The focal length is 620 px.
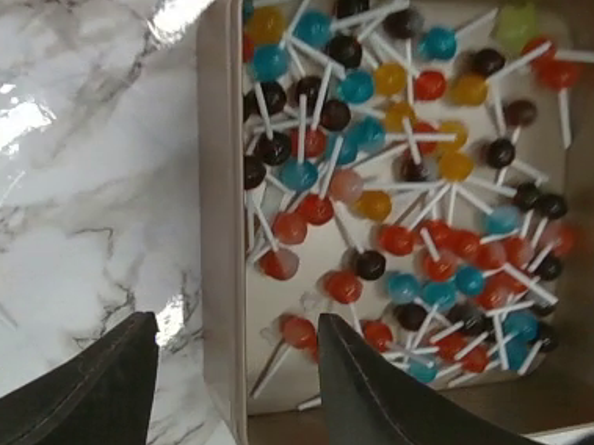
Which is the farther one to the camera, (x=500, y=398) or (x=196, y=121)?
(x=500, y=398)

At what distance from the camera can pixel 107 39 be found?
23.5cm

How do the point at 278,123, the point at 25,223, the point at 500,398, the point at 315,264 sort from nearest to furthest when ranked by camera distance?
the point at 25,223 < the point at 278,123 < the point at 315,264 < the point at 500,398

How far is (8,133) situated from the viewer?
22.7 centimetres

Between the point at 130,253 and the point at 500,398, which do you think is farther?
the point at 500,398

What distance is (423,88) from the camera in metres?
0.272

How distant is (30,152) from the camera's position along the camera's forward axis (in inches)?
9.07

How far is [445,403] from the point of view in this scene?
9.1 centimetres

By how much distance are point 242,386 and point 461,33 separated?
0.601 feet

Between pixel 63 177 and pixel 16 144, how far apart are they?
0.069 ft

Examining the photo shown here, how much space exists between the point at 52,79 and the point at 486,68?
183 mm

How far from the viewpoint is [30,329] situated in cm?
23.8

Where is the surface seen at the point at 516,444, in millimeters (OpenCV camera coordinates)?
(26, 26, 72)

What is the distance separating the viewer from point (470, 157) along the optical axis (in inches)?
11.51

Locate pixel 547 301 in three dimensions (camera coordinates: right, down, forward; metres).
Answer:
(0.121, 0.039, 0.302)

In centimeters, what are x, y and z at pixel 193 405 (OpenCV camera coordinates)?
(-4.6, 8.1, 26.5)

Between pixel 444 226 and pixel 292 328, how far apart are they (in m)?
0.084

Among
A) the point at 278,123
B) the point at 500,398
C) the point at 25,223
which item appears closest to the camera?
the point at 25,223

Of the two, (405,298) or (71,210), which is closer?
(71,210)

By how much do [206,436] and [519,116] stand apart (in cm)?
20.3

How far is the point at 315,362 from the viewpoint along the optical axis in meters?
0.281

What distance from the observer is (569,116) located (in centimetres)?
31.0

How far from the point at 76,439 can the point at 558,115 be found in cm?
28.8
